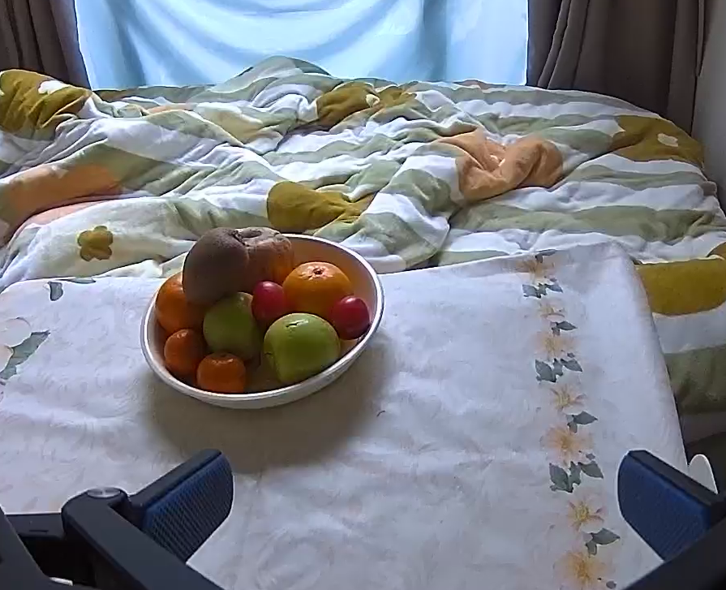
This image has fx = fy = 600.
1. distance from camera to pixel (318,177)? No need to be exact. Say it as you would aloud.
one hundred seven centimetres
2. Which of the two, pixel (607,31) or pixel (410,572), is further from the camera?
pixel (607,31)
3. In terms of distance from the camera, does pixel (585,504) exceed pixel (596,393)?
nope
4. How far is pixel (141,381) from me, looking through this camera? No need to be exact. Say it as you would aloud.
forty-six centimetres
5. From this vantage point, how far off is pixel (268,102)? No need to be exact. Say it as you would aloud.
one hundred twenty-eight centimetres
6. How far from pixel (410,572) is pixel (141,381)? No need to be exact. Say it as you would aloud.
twenty-six centimetres
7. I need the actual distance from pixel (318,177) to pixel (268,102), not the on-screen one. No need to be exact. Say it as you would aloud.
thirty-two centimetres
